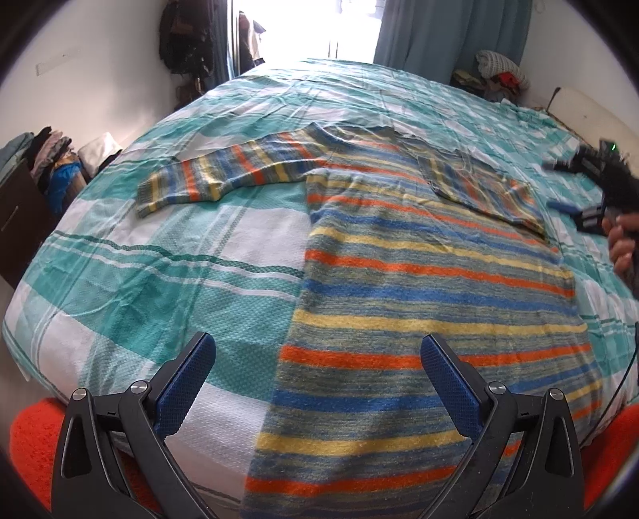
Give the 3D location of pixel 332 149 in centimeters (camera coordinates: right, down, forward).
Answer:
(2.1, -16.0, 31.9)

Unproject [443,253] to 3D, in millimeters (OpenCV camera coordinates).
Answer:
(117, -10, 208)

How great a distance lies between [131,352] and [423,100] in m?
0.946

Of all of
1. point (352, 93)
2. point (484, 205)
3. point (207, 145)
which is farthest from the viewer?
point (352, 93)

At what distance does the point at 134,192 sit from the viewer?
261mm

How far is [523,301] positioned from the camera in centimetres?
18.0

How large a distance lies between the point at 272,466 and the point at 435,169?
1.280ft

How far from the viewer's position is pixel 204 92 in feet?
5.686

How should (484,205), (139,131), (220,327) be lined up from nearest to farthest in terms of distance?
(220,327) → (484,205) → (139,131)

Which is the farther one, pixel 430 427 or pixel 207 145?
pixel 207 145

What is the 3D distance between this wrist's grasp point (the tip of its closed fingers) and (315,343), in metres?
0.021

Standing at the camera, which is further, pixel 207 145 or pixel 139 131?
pixel 139 131

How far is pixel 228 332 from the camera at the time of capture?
153 mm

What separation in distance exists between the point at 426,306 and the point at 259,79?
81.8 cm

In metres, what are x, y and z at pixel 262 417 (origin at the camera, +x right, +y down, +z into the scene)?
(-0.031, 0.086, 0.117)

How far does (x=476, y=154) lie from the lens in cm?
41.0

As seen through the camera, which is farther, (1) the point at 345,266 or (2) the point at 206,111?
(2) the point at 206,111

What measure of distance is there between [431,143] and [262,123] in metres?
0.317

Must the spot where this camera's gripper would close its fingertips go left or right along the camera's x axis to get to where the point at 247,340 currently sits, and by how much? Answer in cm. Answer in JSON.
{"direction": "left", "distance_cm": 4.5}

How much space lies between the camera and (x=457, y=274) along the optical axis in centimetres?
19.3

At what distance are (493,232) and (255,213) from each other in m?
0.274

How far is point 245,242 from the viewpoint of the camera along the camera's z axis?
0.207 metres

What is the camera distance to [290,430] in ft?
0.367

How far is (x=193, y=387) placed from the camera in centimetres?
7.8

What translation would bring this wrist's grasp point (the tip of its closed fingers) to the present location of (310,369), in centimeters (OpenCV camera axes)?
(-0.4, 2.7, 0.4)

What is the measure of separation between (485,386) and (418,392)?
0.256 ft

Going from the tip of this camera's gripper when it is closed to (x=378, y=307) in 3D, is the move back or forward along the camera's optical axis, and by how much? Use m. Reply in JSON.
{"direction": "forward", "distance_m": 0.037}
